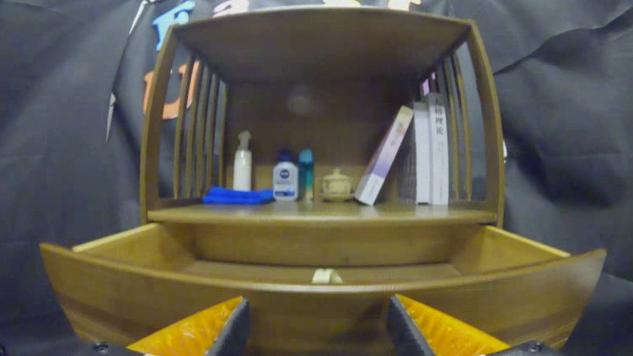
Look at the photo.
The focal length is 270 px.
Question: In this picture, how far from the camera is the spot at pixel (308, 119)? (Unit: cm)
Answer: The camera is separated from the spot at pixel (308, 119) by 70.9 centimeters.

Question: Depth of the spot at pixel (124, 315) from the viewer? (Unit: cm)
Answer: Along the camera's viewing axis, the spot at pixel (124, 315) is 15.3 centimeters out.

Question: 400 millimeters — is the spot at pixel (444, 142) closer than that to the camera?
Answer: No.

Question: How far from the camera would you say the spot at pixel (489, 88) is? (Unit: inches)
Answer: The distance between the lens and the spot at pixel (489, 88) is 13.3 inches.

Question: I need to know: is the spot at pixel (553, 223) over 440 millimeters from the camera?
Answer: Yes.

